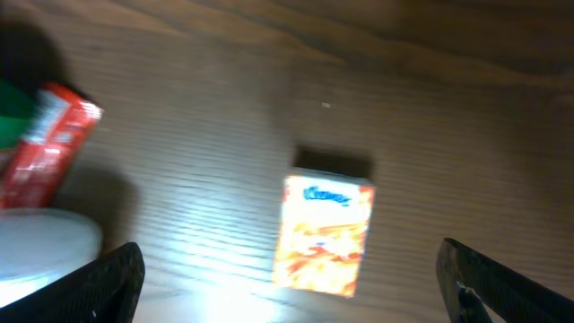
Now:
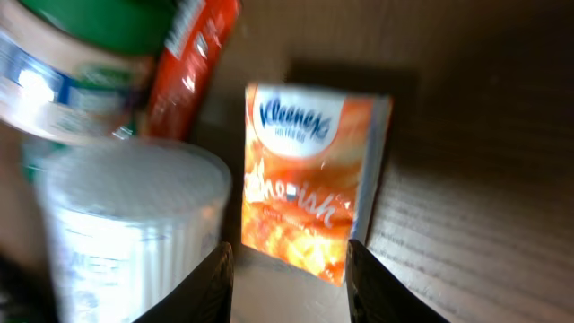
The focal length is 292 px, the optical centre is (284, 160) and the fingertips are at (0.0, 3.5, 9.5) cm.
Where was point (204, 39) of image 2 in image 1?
[69, 134]
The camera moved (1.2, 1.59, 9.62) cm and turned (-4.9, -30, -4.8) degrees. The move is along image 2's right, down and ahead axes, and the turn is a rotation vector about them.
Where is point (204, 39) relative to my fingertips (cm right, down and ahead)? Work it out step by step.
In image 1: (69, 134)
Lens distortion: small
With the camera's turn undone = (69, 134) rotated by (4.9, 30, 4.8) degrees = (253, 106)
Parallax in y = 106 - 39 = 67 px
Pixels from centre = 106 - 160 = -54 px
Depth = (focal length · move down - pixels from centre · move ahead) / parallax = (292 · 1.59 - (-54) · 9.62) / 67 = (464.28 - (-519.48)) / 67 = 983.76 / 67 = 14.7 cm
Right of the camera = (x - centre x) · depth / focal length = (204 - 284) · 14.7 / 292 = -4.0 cm
Down from the camera = (y - centre y) · depth / focal length = (39 - 160) · 14.7 / 292 = -6.1 cm
Offset = (right, down, depth) - fingertips = (-4.0, -6.1, 14.7) - (0.0, 3.5, 9.5) = (-4.0, -9.6, 5.2) cm
Between the fingers? no
